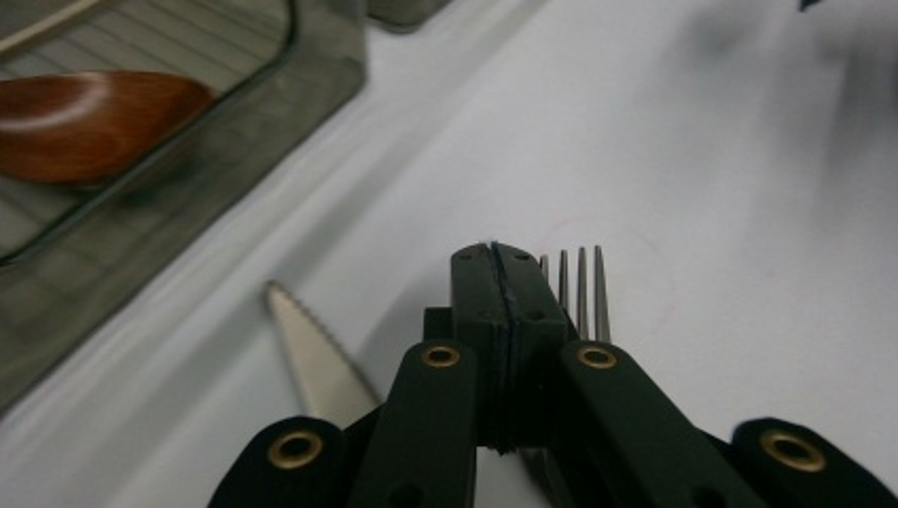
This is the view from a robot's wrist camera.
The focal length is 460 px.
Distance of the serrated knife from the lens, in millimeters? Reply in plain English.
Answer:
Depth: 104 mm.
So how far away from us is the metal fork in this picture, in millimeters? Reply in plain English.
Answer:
Close to 124 mm.
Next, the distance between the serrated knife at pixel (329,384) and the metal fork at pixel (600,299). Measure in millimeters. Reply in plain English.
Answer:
About 73 mm.
